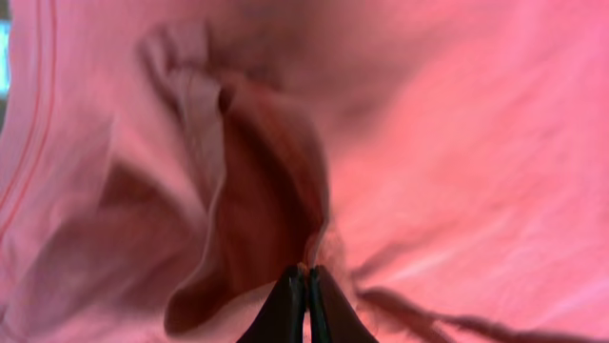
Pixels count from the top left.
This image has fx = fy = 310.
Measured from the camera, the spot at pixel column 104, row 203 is 0.16m away.
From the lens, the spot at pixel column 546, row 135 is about 0.20m away.
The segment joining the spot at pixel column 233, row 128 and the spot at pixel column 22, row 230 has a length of 0.12m.
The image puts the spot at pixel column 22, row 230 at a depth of 0.16m.
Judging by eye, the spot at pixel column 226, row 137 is 0.16m from the camera.
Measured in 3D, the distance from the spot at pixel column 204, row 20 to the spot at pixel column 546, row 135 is 0.22m.
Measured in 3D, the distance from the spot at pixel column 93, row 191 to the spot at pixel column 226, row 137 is 0.08m.
